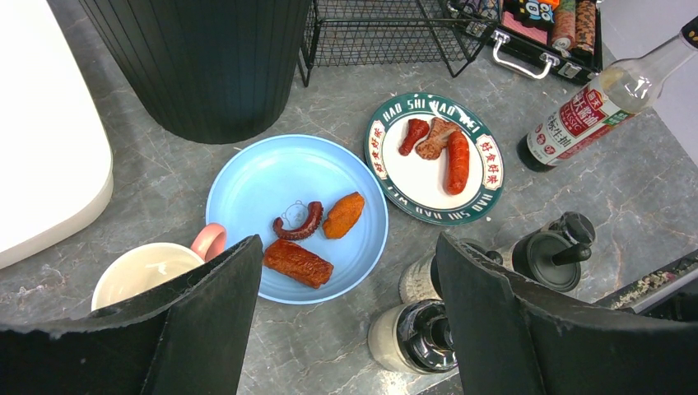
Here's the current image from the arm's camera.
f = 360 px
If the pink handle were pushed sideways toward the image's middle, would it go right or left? right
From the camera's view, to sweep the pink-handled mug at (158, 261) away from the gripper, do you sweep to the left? yes
